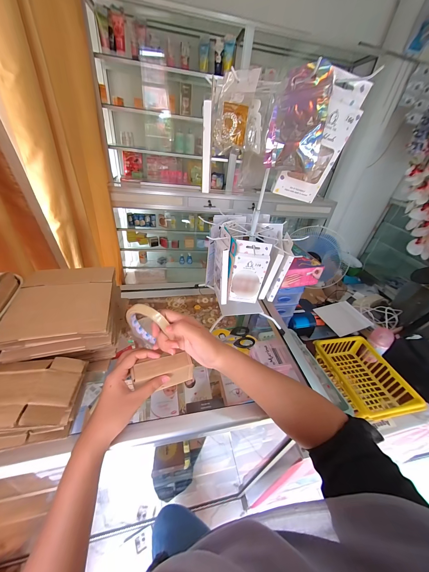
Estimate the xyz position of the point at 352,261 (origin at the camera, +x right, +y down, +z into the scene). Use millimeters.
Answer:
(1573, -283, 2387)

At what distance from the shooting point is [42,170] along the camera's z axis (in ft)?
2.707

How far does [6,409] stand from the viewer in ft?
0.910

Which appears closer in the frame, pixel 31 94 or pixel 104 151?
pixel 31 94

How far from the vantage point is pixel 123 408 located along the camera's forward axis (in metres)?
0.305

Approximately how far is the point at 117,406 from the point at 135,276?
1.844 meters

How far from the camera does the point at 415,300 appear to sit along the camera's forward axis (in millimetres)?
840

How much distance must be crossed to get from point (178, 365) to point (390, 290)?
2.691 m

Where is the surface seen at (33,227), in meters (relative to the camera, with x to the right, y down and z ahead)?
(-0.680, -0.217, 0.785)

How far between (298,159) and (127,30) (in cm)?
175.3

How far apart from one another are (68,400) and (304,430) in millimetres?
355

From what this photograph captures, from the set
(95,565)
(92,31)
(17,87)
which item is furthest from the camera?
(92,31)

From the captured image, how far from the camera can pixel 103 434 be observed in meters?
0.286

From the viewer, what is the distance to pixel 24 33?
0.653 meters

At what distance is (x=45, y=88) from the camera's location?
0.758m

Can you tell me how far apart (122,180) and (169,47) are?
901mm

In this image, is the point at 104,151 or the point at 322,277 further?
the point at 322,277

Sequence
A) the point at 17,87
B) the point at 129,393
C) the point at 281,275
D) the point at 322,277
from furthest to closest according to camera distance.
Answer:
the point at 322,277, the point at 17,87, the point at 281,275, the point at 129,393

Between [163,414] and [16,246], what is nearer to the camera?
[163,414]

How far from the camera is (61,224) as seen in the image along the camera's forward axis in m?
0.956

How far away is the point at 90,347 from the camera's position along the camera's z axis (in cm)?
37.1

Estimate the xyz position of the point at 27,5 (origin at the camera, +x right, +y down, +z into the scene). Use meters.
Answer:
(-0.587, -0.879, 0.657)

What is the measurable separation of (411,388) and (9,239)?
1300mm
